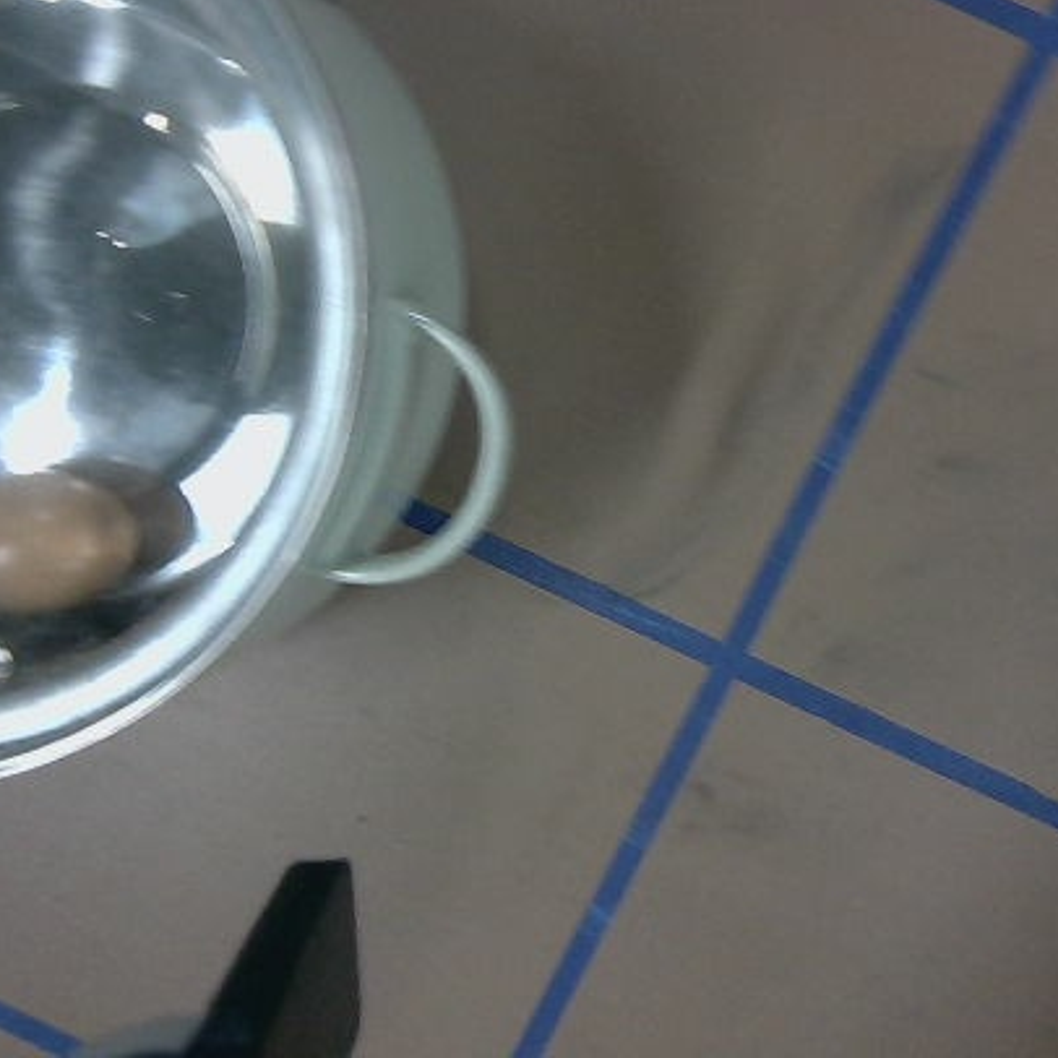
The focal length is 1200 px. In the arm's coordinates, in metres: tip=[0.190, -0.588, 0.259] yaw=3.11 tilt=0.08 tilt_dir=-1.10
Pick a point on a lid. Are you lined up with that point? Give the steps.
Lid: pixel (76, 238)
Going straight down, the gripper lands at: (689, 583)
Error right in the picture ≈ -0.184 m
Error up in the picture ≈ 0.115 m
Picture right, in the arm's axes = (cos(yaw), sin(yaw)) = (cos(3.11), sin(3.11)) = (-1.000, 0.032)
Picture up, in the arm's axes = (-sin(yaw), cos(yaw)) = (-0.032, -1.000)
Move = error right × picture right + error up × picture up = -0.184 × (-1.000, 0.032) + 0.115 × (-0.032, -1.000) = (0.180, -0.121) m
Target = tip + move = (0.190, -0.588) + (0.180, -0.121) = (0.370, -0.709) m
Distance to move = √(0.180² + (-0.121)²) = 0.217 m
Lined up (within 0.02 m)? 0.217 ≥ 0.02, so no
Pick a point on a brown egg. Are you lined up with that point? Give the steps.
Brown egg: pixel (40, 543)
Going straight down, the gripper lands at: (689, 583)
Error right in the picture ≈ -0.180 m
Error up in the picture ≈ 0.026 m
Picture right, in the arm's axes = (cos(yaw), sin(yaw)) = (cos(3.11), sin(3.11)) = (-1.000, 0.032)
Picture up, in the arm's axes = (-sin(yaw), cos(yaw)) = (-0.032, -1.000)
Move = error right × picture right + error up × picture up = -0.180 × (-1.000, 0.032) + 0.026 × (-0.032, -1.000) = (0.179, -0.032) m
Target = tip + move = (0.190, -0.588) + (0.179, -0.032) = (0.369, -0.620) m
Distance to move = √(0.179² + (-0.032)²) = 0.182 m
Lined up (within 0.02 m)? 0.182 ≥ 0.02, so no
